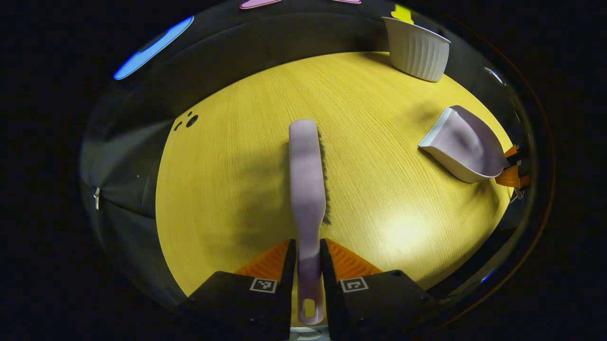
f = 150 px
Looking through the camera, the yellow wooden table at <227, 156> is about 0.239 m away.
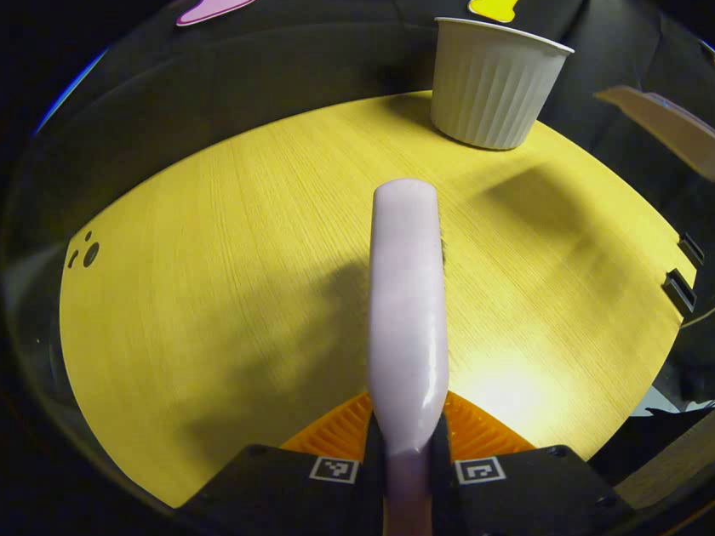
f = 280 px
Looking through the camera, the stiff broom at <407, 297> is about 0.108 m away.
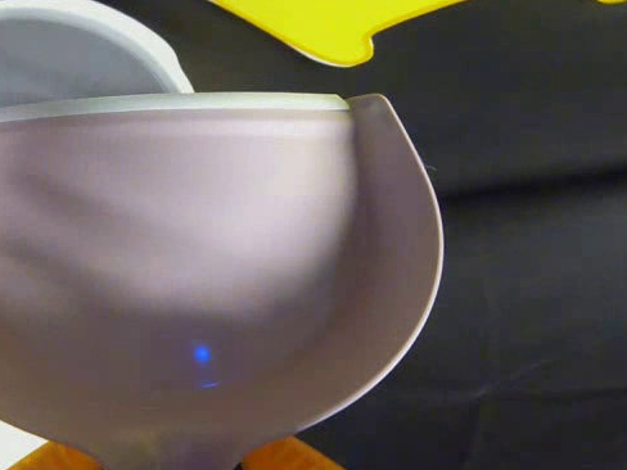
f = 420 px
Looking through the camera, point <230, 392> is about 0.141 m away.
